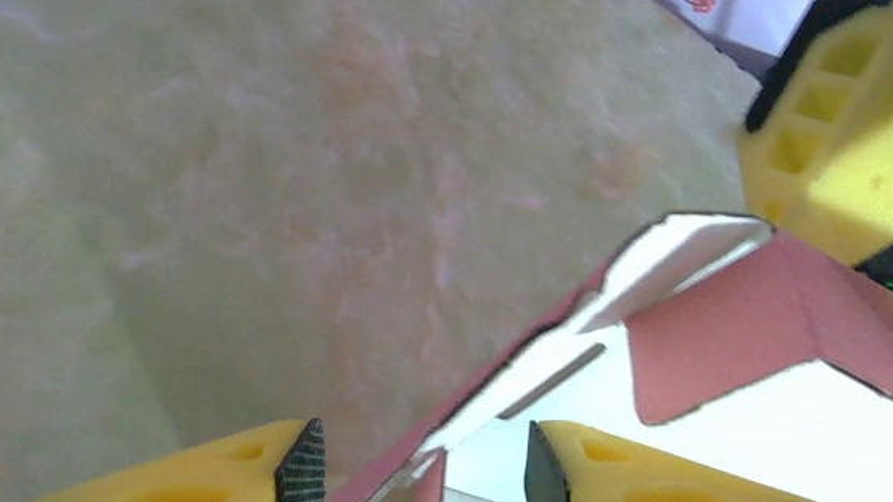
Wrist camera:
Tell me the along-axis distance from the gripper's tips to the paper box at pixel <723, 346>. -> 1.4 centimetres
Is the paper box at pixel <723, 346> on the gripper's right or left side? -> Right
